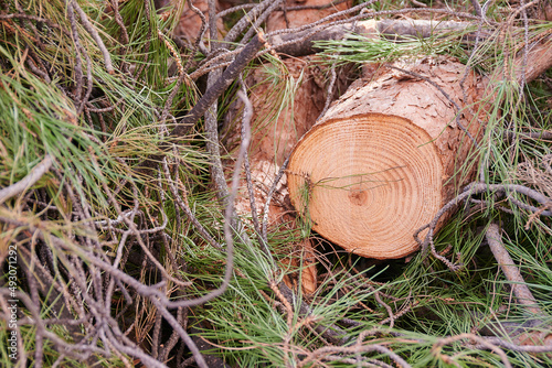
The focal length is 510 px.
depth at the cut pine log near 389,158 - 0.746 meters
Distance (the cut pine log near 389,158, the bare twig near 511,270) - 0.233 meters
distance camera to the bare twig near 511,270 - 0.723 meters
